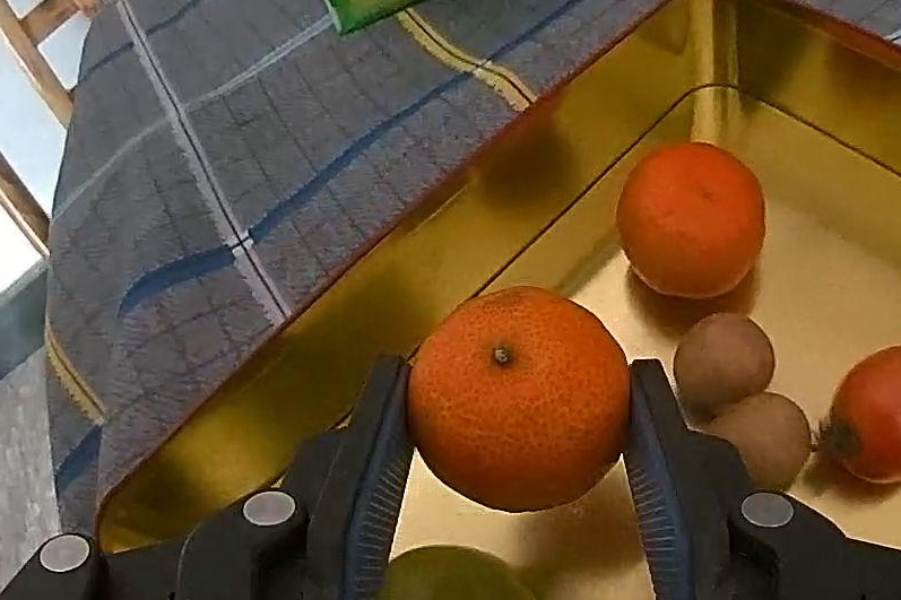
> Which way should the gripper drift, left or right, to steer clear of the red fruit at x=897, y=407?
Left
> If a scanner swept across the photo starting from its left edge, which would it reach first, the red fruit at x=897, y=407 or the orange at x=520, y=387?
The orange
